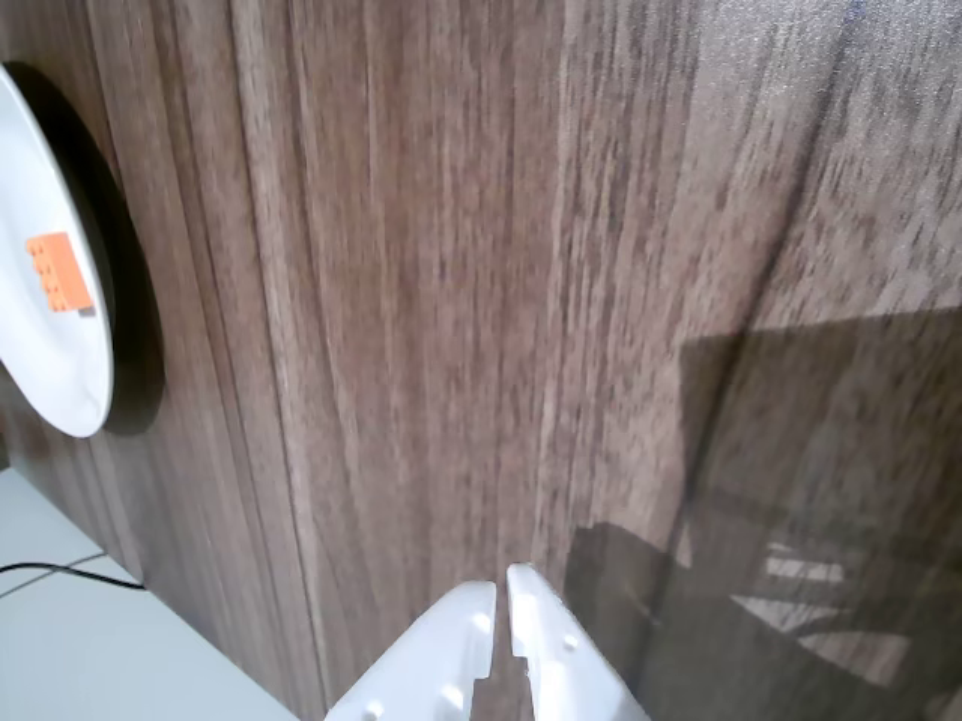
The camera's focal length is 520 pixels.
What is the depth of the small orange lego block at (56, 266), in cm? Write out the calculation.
True size ≈ 3.5 cm
Opposite edges: (45, 235), (72, 310)
Size in pixels = √((72 − 45)² + (310 − 235)²) = 80 px
Depth = focal length × true size / size in pixels = 520 × 3.5 / 80 = 22.8 cm
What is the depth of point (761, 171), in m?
0.09
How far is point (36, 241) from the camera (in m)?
0.24
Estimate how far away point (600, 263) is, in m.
0.11
